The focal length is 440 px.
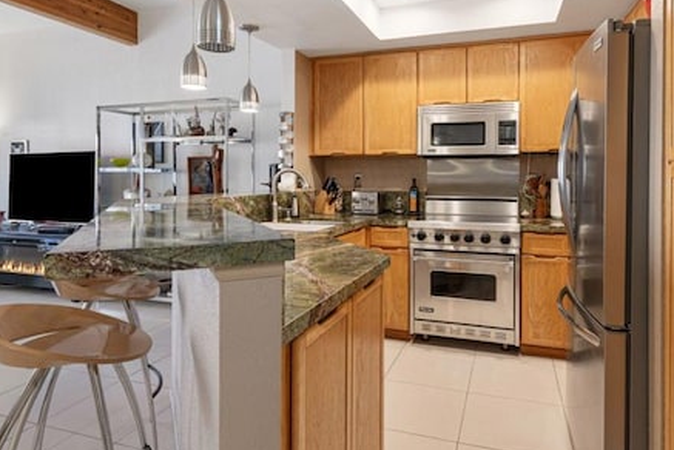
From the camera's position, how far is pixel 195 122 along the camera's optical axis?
4366 mm

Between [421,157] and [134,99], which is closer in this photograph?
[421,157]

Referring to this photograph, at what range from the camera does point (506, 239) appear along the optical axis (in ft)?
9.79

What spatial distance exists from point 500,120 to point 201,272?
2.85 metres

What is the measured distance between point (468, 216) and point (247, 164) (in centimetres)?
228

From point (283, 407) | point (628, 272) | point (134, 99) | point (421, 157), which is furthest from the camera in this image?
point (134, 99)

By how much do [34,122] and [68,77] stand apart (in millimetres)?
764

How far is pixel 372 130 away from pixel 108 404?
2.65 metres

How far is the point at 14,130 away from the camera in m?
5.73

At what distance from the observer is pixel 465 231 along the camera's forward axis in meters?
3.09

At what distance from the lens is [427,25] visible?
325 centimetres

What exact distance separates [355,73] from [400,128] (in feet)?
2.12

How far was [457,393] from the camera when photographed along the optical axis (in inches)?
102

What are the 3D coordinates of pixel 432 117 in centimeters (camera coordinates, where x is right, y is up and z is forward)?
(79, 88, 346)

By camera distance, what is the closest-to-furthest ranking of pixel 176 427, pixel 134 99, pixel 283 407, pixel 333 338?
1. pixel 283 407
2. pixel 333 338
3. pixel 176 427
4. pixel 134 99

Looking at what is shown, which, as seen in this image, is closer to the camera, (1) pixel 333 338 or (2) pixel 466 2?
(1) pixel 333 338

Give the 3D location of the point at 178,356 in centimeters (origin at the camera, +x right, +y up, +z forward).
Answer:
(-68, -56, 198)

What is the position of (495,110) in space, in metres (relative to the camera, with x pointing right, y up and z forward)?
(1.25, 0.90, 3.28)

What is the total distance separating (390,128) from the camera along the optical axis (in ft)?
12.0

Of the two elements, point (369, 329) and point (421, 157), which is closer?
point (369, 329)

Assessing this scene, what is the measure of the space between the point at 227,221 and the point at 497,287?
91.5 inches

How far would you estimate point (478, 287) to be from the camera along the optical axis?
10.2 ft

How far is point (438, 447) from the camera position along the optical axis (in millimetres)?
2089
